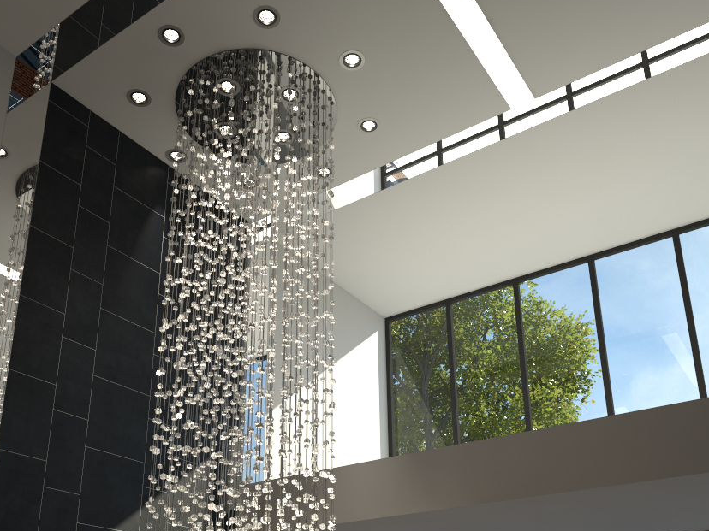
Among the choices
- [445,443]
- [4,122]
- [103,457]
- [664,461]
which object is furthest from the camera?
[445,443]

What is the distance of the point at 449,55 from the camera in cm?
595

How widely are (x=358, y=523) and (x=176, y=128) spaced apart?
3.51 meters

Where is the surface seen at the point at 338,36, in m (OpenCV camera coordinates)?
(-0.12, -1.60, 5.78)

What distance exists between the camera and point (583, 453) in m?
5.10

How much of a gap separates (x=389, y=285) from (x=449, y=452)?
344 cm

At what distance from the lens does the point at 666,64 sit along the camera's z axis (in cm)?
608

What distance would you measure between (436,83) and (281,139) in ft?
4.60

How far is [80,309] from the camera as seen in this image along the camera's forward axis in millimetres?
5543

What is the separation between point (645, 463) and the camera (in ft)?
15.9

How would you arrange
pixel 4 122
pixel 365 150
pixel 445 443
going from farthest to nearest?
pixel 445 443 → pixel 365 150 → pixel 4 122

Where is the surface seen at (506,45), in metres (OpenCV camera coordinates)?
(1.11, -1.56, 5.89)

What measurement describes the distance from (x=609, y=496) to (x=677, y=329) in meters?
2.88

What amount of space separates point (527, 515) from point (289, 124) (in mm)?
3523

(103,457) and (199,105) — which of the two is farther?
(199,105)

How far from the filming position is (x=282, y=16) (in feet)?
18.5

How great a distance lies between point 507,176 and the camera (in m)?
7.19

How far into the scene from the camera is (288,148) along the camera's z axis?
571cm

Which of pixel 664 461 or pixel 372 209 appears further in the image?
pixel 372 209

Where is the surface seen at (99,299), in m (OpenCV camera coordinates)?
(-1.97, 0.26, 5.73)

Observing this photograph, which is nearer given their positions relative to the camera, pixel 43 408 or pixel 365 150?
pixel 43 408

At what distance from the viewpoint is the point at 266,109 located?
6.37 metres

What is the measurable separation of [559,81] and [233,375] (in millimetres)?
3498
